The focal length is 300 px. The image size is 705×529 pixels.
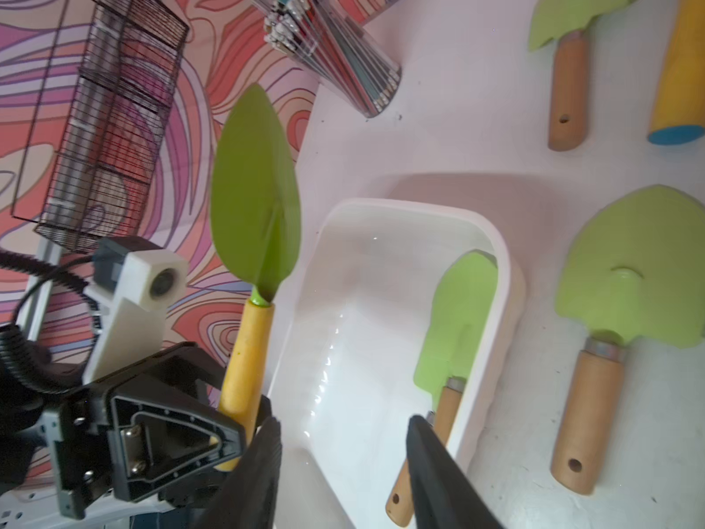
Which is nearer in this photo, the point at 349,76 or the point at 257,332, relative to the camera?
the point at 257,332

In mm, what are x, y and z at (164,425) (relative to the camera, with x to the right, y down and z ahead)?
(-121, 96, 186)

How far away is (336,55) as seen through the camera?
390mm

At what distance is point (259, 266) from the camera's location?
0.168 m

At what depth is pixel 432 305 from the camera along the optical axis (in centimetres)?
30.7

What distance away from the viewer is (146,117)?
0.537 metres

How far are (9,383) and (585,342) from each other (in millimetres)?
370

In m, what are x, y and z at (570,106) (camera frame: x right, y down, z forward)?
(0.169, -0.115, 0.236)

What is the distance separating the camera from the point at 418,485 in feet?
0.277

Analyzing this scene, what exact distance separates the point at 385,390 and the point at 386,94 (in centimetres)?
37.8

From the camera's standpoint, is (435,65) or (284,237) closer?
(284,237)

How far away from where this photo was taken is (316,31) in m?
0.361

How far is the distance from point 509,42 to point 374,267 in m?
0.268

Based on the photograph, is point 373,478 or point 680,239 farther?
point 373,478

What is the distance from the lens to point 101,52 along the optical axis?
480 millimetres

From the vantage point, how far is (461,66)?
359mm

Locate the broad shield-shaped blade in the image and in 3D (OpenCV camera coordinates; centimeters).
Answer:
[634,270], at (17.8, 0.3, 19.4)

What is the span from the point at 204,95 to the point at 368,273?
0.507 metres
